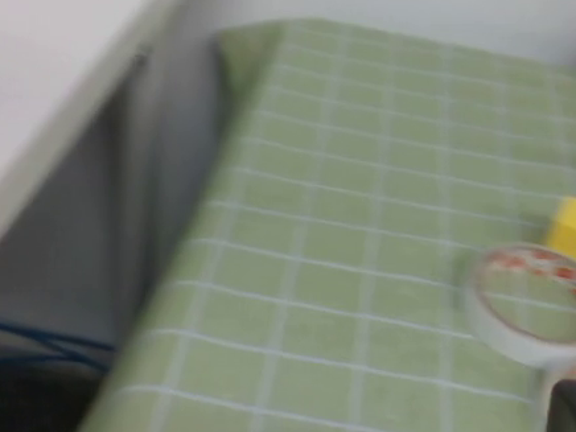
<question>If I'm looking through this camera, how far away is point (319, 155)?
[1] 59.4 cm
[2] 35.7 cm
[3] 21.5 cm</question>
<answer>1</answer>
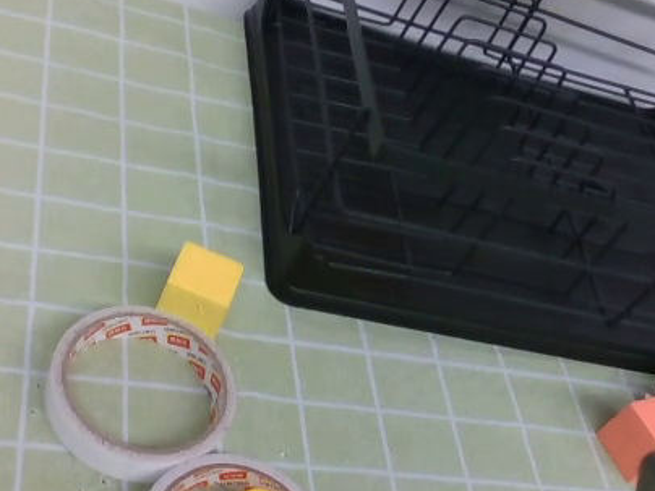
<question>If I'm looking through this camera, how far away is point (130, 145)?
[1] 114.3 cm
[2] 33.4 cm
[3] 61.8 cm
[4] 211.5 cm</question>
<answer>3</answer>
